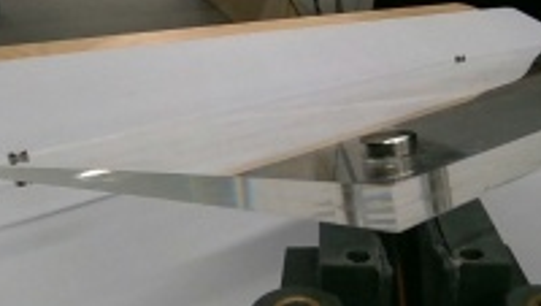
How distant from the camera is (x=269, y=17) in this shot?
1770mm

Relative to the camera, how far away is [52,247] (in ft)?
0.89

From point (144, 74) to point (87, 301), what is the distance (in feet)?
0.66

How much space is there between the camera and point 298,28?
0.52m

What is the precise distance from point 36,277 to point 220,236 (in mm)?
82

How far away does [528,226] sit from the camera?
325 mm

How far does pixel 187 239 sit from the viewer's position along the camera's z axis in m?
0.28

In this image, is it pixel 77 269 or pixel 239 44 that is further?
pixel 239 44

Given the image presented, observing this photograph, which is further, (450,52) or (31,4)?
(31,4)

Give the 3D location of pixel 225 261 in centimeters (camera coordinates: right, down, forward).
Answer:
(-2.0, 5.1, 27.6)

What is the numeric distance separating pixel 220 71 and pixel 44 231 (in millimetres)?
190

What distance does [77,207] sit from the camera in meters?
0.29

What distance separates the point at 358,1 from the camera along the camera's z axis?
1945 mm

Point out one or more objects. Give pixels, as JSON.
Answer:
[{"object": "plate", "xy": [298, 147]}, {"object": "metal corner cap", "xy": [388, 144]}]

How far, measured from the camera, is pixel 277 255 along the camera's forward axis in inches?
11.15

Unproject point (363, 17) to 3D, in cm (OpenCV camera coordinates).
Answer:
(9.2, -13.2, 57.3)

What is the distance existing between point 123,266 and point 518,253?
0.665 ft
